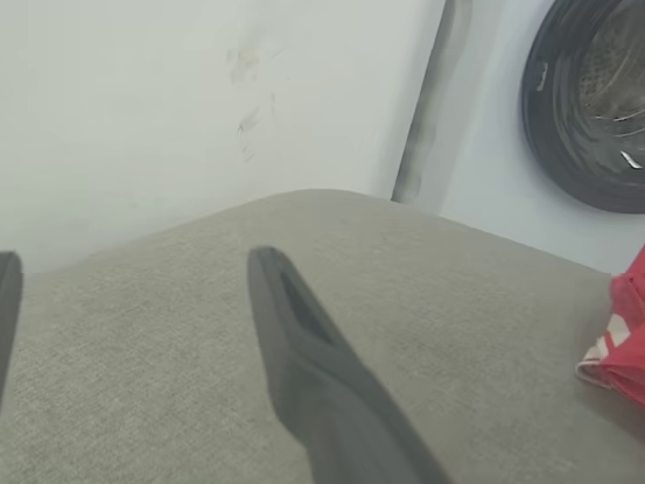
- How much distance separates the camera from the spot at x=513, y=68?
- The camera is 100.9 centimeters from the spot at x=513, y=68.
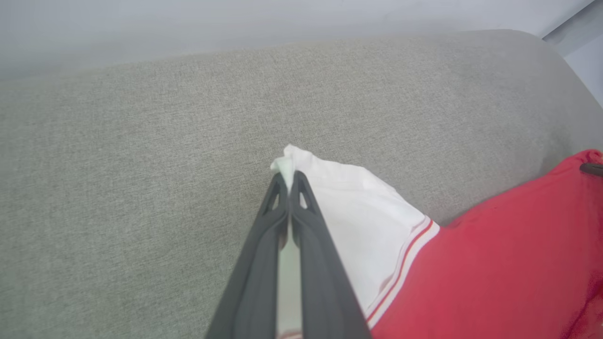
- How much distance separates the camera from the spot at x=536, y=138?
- The camera is 31.3 centimeters from the spot at x=536, y=138.
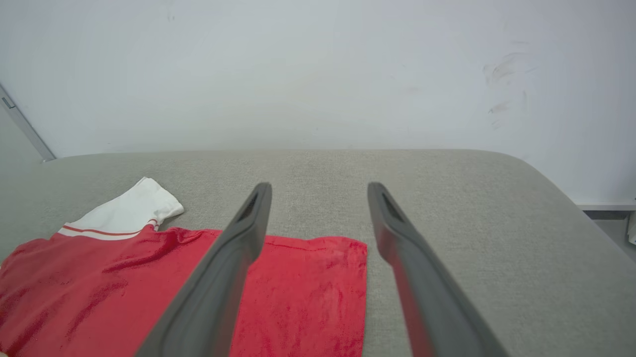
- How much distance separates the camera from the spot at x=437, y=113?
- The camera is 59.3 centimeters from the spot at x=437, y=113.
